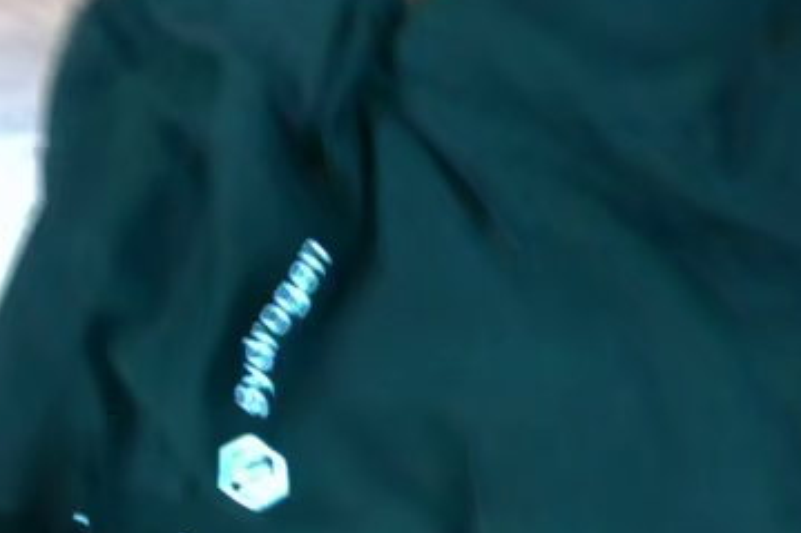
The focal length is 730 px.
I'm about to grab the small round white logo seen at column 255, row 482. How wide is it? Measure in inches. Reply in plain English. Around 1.0 inches, I'd say.
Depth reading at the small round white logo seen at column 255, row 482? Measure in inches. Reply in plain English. Looks like 10.3 inches.
